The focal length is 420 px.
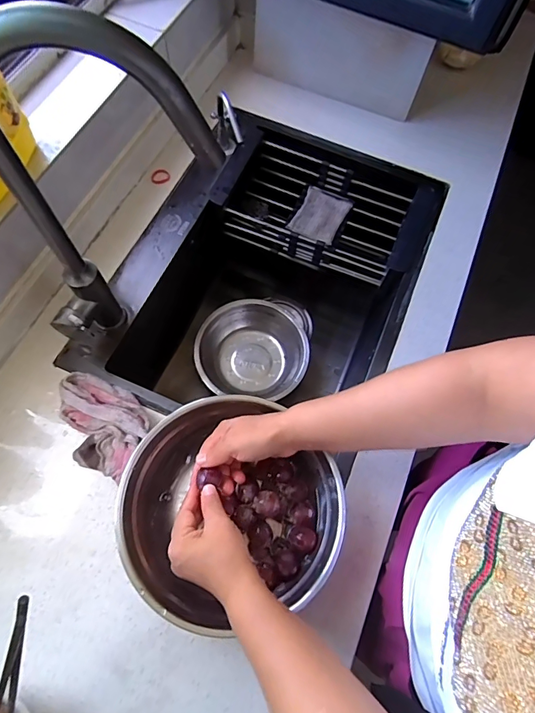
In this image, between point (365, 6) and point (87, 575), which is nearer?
point (87, 575)

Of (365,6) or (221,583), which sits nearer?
(221,583)

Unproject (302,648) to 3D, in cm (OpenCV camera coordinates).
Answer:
(2.9, 24.8, 34.9)

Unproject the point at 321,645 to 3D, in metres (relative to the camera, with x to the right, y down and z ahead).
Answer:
(0.048, 0.255, 0.363)

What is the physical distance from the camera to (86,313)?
54.2 cm

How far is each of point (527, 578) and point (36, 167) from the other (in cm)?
71.4

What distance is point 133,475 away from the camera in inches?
18.80

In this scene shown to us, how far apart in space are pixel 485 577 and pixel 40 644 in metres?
0.492

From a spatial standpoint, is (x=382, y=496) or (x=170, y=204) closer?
(x=382, y=496)

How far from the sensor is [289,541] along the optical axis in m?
0.491

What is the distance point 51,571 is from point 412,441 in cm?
45.1

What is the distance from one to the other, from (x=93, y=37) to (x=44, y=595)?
1.828 ft

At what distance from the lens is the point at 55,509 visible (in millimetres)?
528

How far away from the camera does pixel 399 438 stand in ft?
1.373

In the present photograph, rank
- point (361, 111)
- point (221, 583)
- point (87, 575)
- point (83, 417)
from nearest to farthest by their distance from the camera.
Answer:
1. point (221, 583)
2. point (87, 575)
3. point (83, 417)
4. point (361, 111)

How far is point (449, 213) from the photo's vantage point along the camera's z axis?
761mm

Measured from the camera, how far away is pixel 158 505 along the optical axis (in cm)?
49.9

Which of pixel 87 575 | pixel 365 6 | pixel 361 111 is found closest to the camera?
pixel 87 575

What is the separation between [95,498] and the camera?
53.7 centimetres

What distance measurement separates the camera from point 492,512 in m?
0.273

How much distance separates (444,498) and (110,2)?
2.941 ft

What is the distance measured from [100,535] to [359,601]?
13.03 inches

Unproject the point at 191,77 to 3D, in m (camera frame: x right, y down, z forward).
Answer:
(-0.142, -0.522, 0.793)
